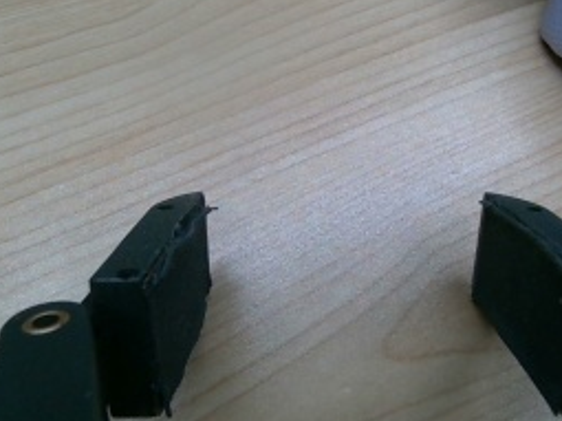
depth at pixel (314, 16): 15 centimetres.
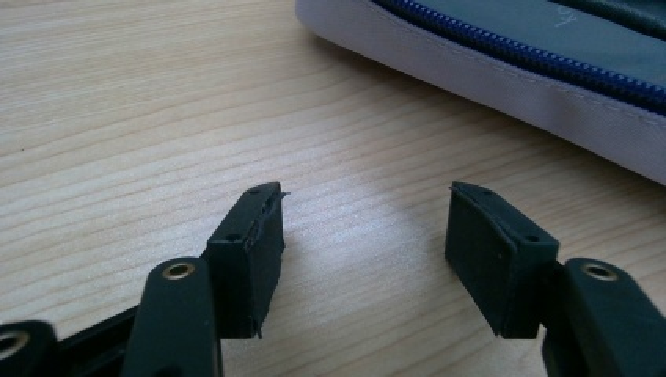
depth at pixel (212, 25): 17 centimetres.
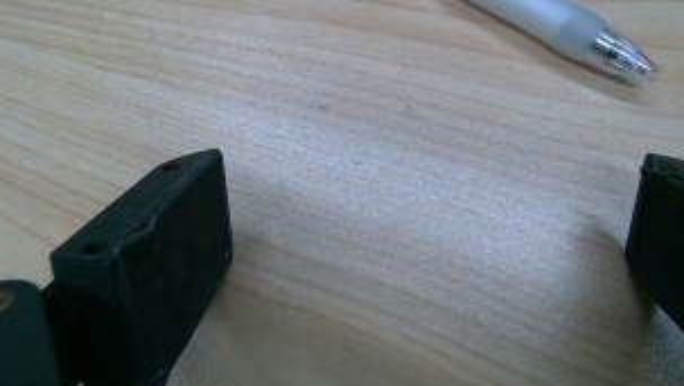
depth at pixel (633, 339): 9 centimetres.
